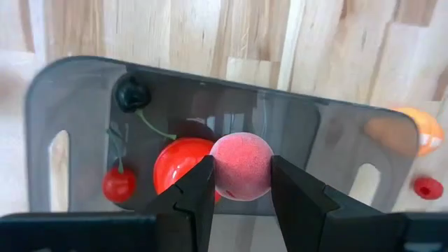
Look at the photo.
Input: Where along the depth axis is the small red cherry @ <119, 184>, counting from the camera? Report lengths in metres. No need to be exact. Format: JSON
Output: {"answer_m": 0.17}
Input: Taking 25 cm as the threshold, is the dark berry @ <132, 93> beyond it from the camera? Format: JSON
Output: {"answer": false}
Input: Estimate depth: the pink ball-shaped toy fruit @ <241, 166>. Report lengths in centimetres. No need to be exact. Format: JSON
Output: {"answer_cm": 10}
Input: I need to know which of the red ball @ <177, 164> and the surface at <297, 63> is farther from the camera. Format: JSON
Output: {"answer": "surface at <297, 63>"}
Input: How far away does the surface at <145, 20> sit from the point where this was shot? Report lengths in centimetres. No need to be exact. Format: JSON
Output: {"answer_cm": 16}
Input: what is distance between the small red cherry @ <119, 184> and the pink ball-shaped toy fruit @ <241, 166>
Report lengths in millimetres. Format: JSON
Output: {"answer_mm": 111}
